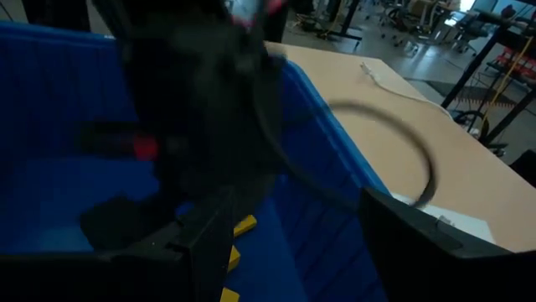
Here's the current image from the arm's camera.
How far must you still advance to be level with the blue bin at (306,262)? 20 cm
How much left-right adjustment before the fingers are lined up with the blue bin? right by 4 cm
